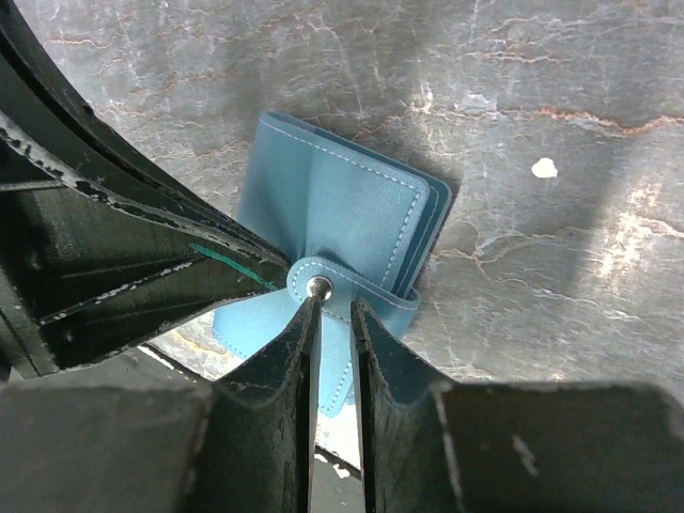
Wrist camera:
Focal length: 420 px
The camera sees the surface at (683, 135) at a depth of 0.11 m.
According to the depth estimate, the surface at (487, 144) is 0.14 m from the camera.
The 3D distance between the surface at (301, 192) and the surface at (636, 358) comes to 0.12 m.
